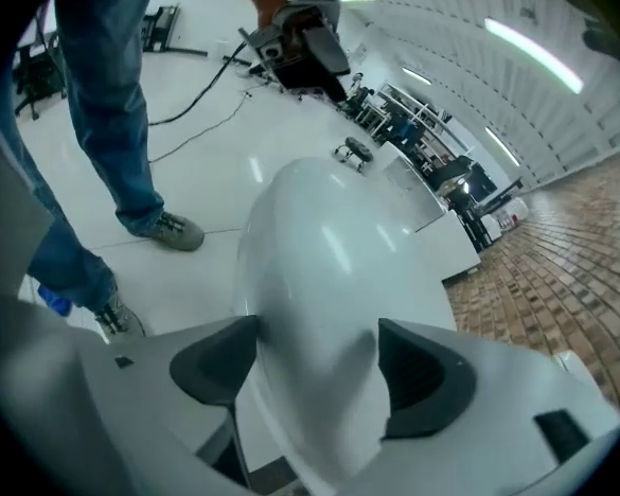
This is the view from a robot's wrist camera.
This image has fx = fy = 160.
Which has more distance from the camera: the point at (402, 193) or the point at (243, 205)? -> point at (402, 193)
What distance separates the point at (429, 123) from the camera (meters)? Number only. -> 3.32
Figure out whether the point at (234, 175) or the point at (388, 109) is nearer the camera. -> point at (234, 175)
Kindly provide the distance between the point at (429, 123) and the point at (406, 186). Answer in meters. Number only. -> 4.69
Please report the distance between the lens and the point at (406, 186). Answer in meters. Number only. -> 1.27
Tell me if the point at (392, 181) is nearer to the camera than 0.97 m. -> nope
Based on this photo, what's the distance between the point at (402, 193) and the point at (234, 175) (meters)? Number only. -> 1.40
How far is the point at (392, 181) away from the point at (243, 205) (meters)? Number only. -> 1.38
